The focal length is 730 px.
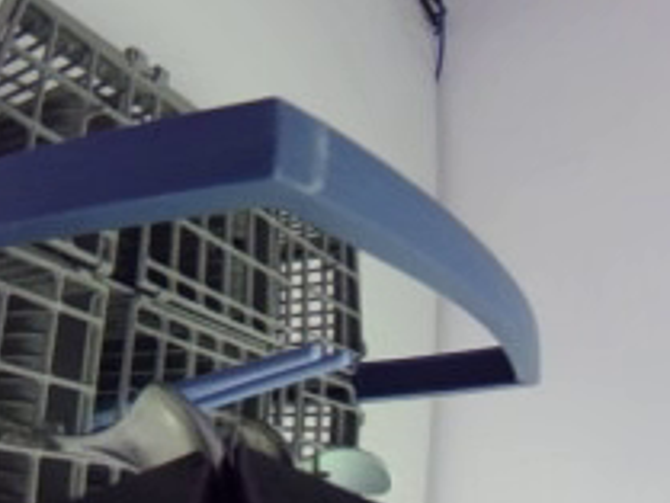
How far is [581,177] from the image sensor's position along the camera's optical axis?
2.690ft

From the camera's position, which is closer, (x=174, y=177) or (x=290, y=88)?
(x=174, y=177)

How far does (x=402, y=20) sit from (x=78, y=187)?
0.80 metres

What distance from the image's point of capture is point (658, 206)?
760mm

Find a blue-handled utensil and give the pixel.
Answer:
(293, 370)

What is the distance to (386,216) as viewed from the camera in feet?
0.47

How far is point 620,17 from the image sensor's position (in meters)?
0.88

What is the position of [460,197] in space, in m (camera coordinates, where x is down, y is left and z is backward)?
(-0.067, -0.154, -0.887)

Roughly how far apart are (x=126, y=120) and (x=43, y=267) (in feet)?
0.22

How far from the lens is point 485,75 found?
94.7 cm

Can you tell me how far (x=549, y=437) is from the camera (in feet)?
2.34

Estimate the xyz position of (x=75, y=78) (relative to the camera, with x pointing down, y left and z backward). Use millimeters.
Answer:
(-54, 78, -208)

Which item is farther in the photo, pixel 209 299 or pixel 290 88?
pixel 290 88

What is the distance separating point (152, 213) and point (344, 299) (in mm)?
195

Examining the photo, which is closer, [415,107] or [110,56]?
[110,56]

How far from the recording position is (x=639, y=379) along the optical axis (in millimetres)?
696

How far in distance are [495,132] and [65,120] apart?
2.496ft

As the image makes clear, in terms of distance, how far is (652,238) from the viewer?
0.75m
